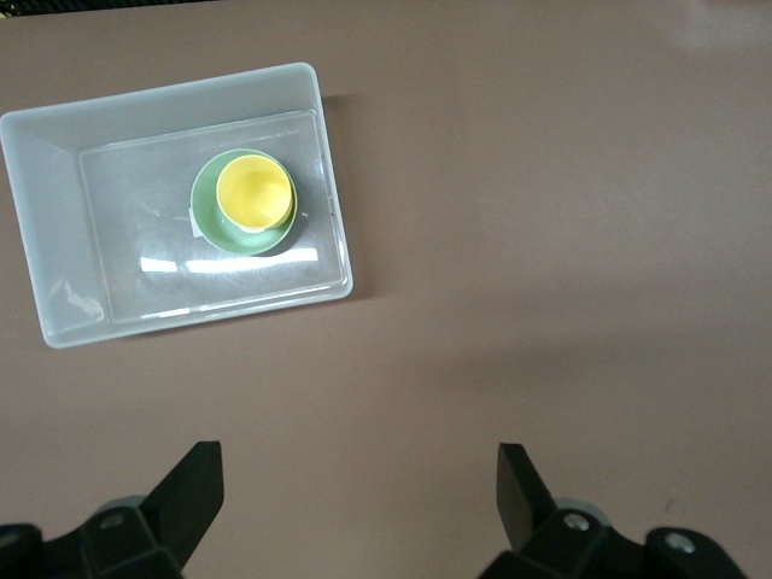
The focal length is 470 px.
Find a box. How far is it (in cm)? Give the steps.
Pixel: (60, 217)
Edge pixels: (21, 233), (333, 178)
Span in the image = √((333 − 21)² + (233 − 178)²) = 317 px
Actual span ≈ 33.0 cm
Depth = focal length × actual span / span in the image = 470 × 33.0 / 317 = 48.9 cm
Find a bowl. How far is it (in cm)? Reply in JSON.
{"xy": [220, 230], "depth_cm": 55.3}
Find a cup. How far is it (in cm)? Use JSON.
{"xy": [256, 194], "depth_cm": 53.2}
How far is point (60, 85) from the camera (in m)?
0.557
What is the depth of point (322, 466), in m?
0.581
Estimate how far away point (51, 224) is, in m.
0.504
